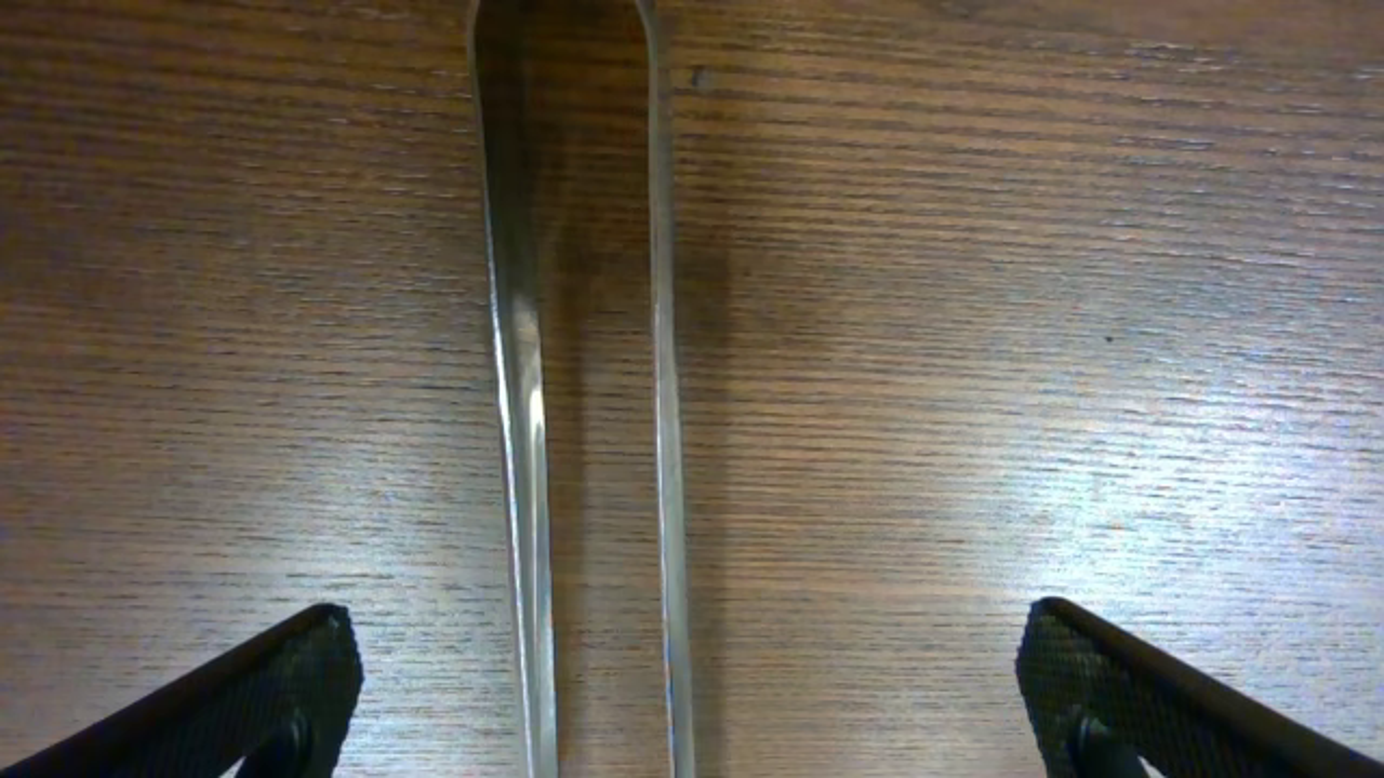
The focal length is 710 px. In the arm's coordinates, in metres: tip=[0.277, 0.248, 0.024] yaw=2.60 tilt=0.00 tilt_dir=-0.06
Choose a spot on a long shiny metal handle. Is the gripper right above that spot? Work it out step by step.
Long shiny metal handle: at (526, 433)
Spot straight below the gripper: (690, 492)
Offset right in the picture ≈ -0.028 m
Offset up in the picture ≈ 0.011 m
Picture right, in the arm's axes = (cos(yaw), sin(yaw)) = (cos(2.60), sin(2.60)) = (-0.857, 0.516)
Picture up, in the arm's axes = (-sin(yaw), cos(yaw)) = (-0.516, -0.857)
Move = offset right * picture right + offset up * picture up = -0.028 * (-0.857, 0.516) + 0.011 * (-0.516, -0.857) = (0.018, -0.024) m
New position = tip + move = (0.277, 0.248) + (0.018, -0.024) = (0.295, 0.224) m
Distance to move = sqrt(0.018^2 + (-0.024)^2) = 0.030 m
Lined up (within 0.02 m)? 0.030 >= 0.02, so no
